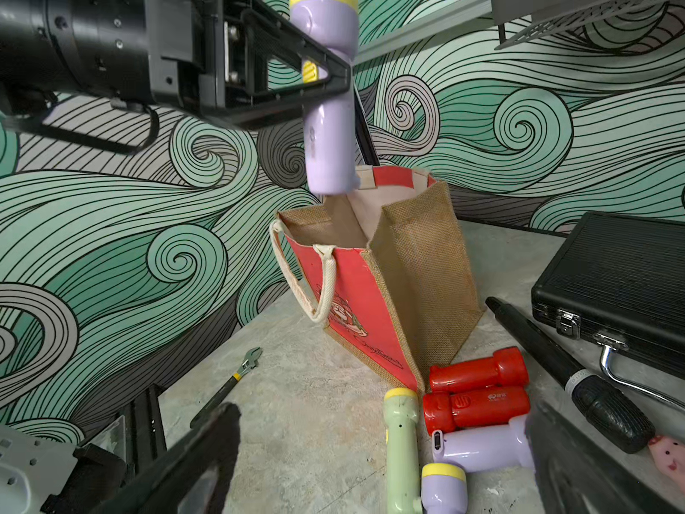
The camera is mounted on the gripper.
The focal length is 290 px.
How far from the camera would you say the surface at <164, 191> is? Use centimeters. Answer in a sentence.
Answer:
From where the picture was taken, the surface at <164, 191> is about 61.4 centimeters away.
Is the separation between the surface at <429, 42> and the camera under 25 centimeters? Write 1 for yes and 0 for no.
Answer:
0
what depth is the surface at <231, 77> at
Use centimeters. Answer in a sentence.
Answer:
Seen from the camera, the surface at <231, 77> lies at a depth of 17.7 centimeters.
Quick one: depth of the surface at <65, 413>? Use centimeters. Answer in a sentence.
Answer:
The surface at <65, 413> sits 59.9 centimeters from the camera.
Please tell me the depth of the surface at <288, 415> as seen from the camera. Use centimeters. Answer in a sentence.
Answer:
The surface at <288, 415> is at a depth of 46.9 centimeters.
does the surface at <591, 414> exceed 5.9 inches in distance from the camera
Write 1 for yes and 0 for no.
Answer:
1
